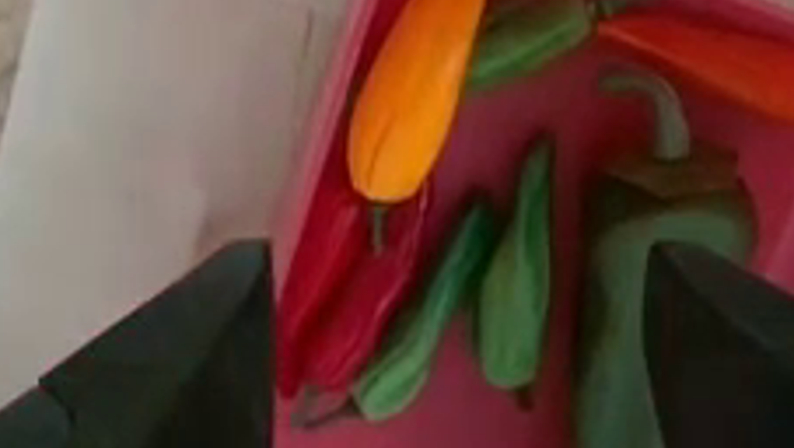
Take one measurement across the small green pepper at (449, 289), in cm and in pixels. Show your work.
Real size ~ 5.0 cm
Edge pixels: (370, 417), (496, 215)
Apparent size = sqrt((496 - 370)**2 + (417 - 215)**2) = 238 px
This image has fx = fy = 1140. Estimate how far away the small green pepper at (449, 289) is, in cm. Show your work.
Distance from the camera = focal length * real size / apparent size = 1140 * 5.0 / 238 = 23.9 cm
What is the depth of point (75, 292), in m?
0.242
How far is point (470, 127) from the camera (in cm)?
23.7
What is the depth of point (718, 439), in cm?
8.8
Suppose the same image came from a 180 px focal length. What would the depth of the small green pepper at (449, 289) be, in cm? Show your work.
Distance from the camera = focal length * real size / apparent size = 180 * 5.0 / 238 = 3.8 cm
